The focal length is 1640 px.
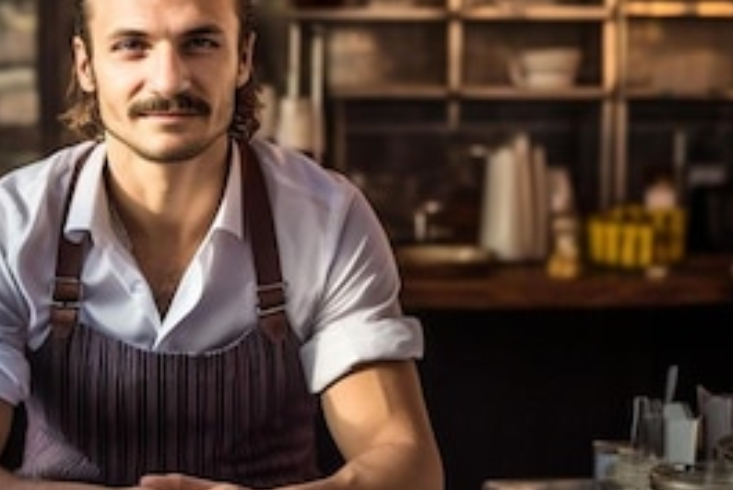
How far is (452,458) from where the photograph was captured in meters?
4.91

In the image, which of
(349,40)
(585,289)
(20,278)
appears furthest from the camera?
(349,40)

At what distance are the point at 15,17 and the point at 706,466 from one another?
4.17m

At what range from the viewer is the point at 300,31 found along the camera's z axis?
5.83m

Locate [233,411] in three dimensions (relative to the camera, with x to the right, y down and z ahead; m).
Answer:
(-0.20, 0.25, 2.44)

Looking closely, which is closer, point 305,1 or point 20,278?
point 20,278

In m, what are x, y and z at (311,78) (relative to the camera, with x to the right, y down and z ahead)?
(-0.19, -0.58, 5.75)

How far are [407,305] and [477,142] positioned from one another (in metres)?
1.48

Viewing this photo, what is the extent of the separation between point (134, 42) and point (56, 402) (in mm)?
552

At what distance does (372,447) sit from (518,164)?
3221 mm

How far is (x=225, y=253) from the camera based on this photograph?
97.5 inches

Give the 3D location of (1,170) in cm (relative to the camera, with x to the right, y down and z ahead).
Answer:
(-131, -27, 583)

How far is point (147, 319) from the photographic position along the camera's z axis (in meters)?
2.44

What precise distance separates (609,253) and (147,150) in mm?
3266

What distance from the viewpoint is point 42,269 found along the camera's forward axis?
95.7 inches

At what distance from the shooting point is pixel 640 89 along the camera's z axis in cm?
597

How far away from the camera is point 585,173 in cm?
614

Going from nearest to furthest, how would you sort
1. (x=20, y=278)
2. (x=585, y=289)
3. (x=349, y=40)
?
(x=20, y=278), (x=585, y=289), (x=349, y=40)

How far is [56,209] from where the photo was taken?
248 cm

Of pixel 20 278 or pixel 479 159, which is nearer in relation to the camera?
pixel 20 278

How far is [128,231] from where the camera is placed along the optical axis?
2552 millimetres

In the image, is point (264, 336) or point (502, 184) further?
point (502, 184)

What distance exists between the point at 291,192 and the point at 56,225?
371mm
